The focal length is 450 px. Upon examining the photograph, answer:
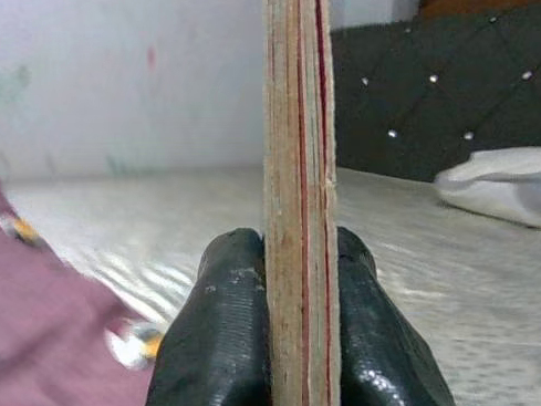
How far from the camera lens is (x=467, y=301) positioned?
0.620 m

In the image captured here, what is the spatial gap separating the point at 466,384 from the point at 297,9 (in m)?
0.453

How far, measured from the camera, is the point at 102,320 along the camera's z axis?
46.5 centimetres

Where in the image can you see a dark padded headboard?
(465,82)

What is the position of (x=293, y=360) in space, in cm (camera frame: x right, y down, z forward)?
(0.3, 2.2, 6.1)

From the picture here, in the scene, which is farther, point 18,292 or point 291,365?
point 18,292

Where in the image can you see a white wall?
[77,59]

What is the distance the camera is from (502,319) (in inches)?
22.70

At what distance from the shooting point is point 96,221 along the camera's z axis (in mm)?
913

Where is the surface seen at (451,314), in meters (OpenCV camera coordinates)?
(0.230, 0.142, 0.580)

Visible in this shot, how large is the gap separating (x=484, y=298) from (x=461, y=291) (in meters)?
0.030

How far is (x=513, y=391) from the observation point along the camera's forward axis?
0.426m

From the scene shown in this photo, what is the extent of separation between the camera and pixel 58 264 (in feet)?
2.200

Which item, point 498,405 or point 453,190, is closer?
point 498,405

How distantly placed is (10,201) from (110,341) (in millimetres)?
771

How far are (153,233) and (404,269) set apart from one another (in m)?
0.455

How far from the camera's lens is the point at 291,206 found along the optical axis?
0.065m

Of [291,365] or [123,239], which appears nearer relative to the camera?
[291,365]

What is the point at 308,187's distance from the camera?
0.210 feet
